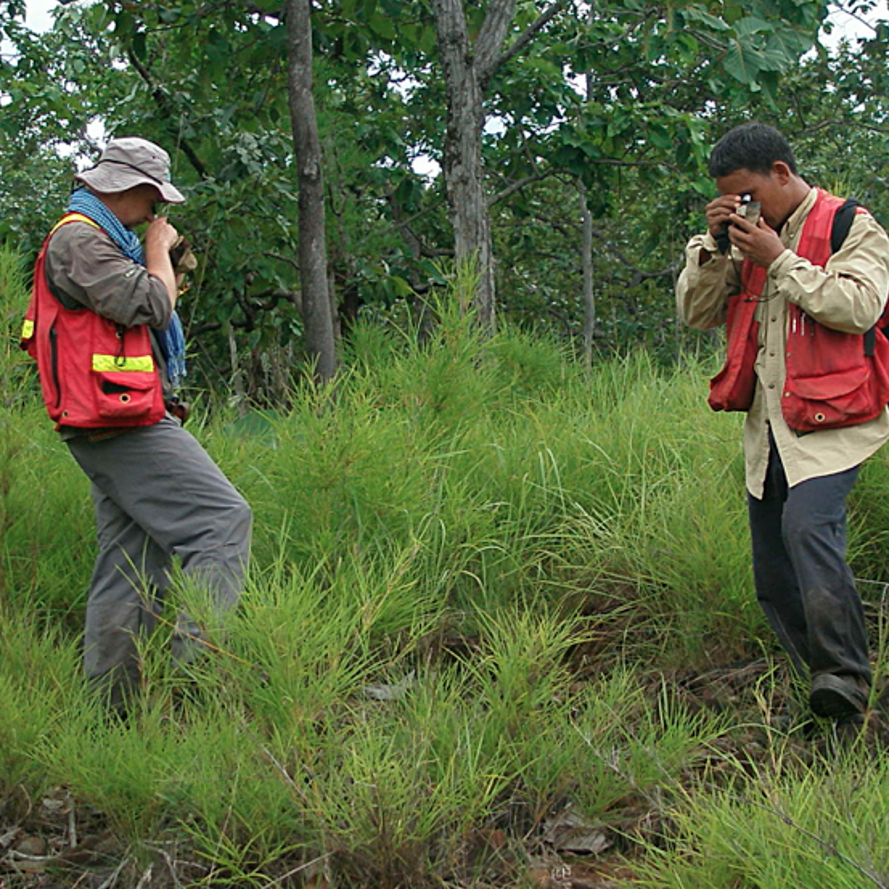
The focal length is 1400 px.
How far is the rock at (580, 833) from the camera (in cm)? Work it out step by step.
Edge pixels: (549, 820), (605, 850)
Physical size ≈ 16.7 cm
Size in pixels = sqrt((605 - 549)^2 + (850 - 820)^2) = 64 px
Distance = focal length * physical size / size in pixels = 1400 * 16.7 / 64 = 365.3 cm
